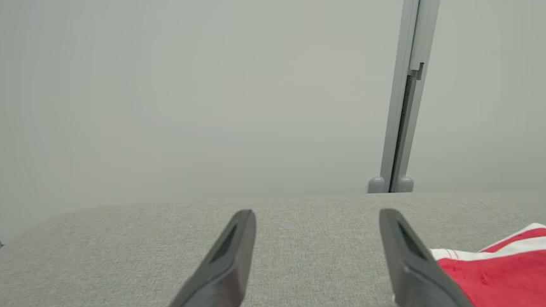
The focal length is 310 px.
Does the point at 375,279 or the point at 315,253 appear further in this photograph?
the point at 315,253

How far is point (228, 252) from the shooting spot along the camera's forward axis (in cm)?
8.1

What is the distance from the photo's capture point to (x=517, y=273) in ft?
0.565

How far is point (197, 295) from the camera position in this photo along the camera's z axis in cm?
6.7

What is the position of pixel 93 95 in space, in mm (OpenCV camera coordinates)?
(-356, -114, 706)

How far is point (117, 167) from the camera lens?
766 mm

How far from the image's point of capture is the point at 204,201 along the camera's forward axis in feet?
1.416

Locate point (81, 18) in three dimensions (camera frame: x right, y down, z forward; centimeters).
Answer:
(-34.5, -24.4, 65.4)

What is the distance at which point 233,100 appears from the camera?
2.284ft

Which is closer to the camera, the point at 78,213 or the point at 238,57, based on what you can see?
the point at 78,213

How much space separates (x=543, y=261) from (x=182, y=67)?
0.660 m

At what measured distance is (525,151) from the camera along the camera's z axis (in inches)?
27.44

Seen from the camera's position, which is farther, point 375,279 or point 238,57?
point 238,57

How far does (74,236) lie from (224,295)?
373mm

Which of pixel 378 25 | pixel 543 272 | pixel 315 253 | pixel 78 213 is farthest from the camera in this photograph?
pixel 378 25

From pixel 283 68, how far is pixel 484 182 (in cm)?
57.7

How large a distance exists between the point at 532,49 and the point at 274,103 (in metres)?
0.567

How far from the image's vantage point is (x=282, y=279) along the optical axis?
0.860 feet

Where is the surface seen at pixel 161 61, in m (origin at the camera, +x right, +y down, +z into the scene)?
(-0.213, -0.177, 0.676)

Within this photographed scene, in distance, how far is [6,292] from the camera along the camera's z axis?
0.292 metres

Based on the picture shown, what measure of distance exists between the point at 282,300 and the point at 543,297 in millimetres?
181

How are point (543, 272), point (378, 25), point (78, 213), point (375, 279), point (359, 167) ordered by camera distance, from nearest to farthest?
point (543, 272) < point (375, 279) < point (78, 213) < point (378, 25) < point (359, 167)

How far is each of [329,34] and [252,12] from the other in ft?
0.489
